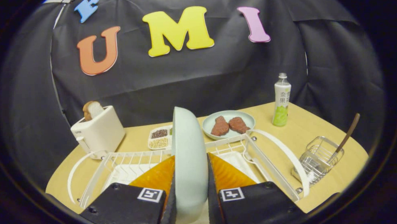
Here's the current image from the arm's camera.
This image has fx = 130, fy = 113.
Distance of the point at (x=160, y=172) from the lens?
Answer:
4.1 in
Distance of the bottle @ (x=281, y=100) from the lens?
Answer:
15.2 in
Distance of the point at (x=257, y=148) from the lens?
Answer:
10.3 in
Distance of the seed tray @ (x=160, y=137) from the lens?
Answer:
19.1 in
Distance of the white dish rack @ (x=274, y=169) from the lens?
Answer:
7.6 in
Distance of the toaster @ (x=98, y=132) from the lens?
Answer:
13.0 in
